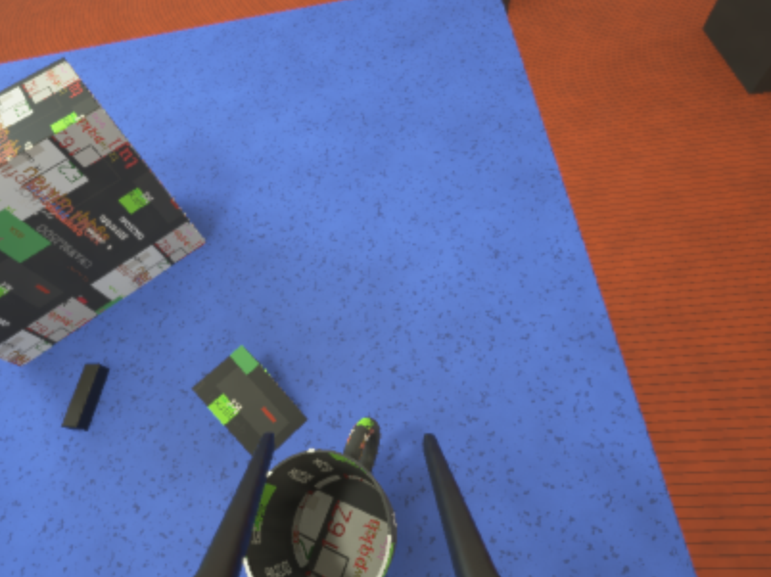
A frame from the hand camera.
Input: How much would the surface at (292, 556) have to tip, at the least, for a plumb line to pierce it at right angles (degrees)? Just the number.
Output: 85
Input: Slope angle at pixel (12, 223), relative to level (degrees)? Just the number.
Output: 90
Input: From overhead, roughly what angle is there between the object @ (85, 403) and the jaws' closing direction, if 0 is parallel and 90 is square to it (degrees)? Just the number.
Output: 86
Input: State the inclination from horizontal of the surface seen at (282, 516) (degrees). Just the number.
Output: 87
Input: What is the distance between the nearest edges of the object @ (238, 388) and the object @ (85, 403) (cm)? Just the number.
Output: 10.0
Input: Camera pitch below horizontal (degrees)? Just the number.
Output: 60
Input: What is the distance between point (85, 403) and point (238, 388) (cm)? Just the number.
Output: 13.2
